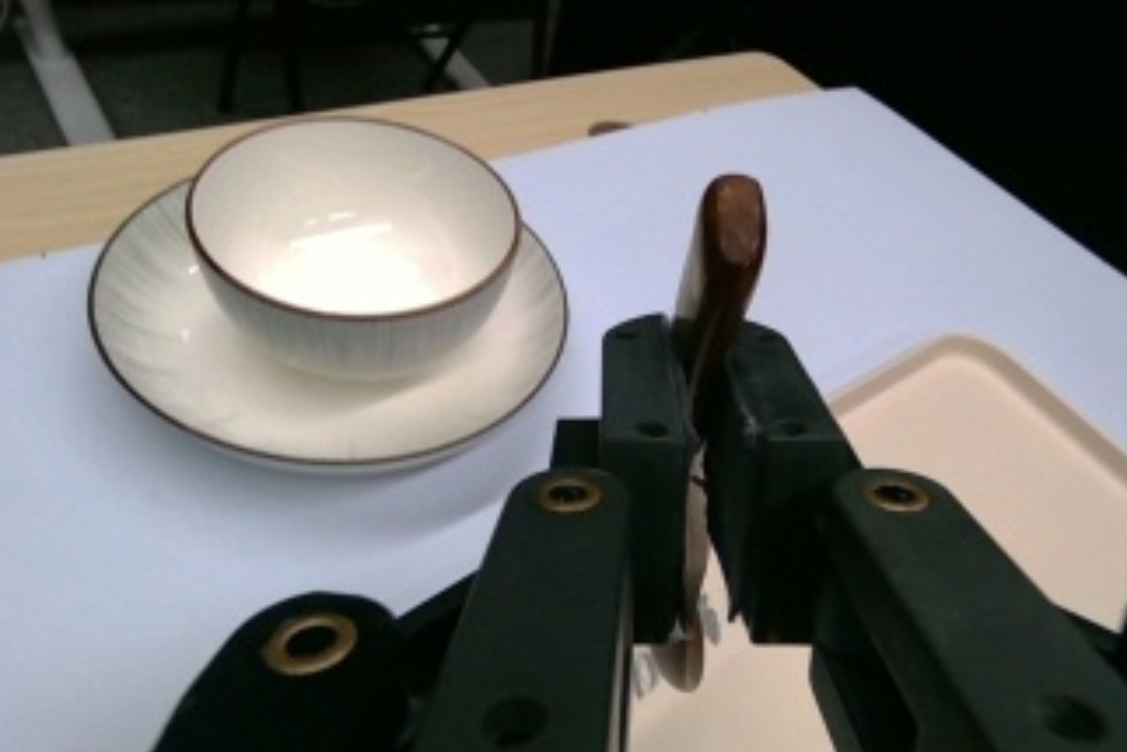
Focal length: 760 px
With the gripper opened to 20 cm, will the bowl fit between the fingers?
Yes.

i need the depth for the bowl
31.6 cm.

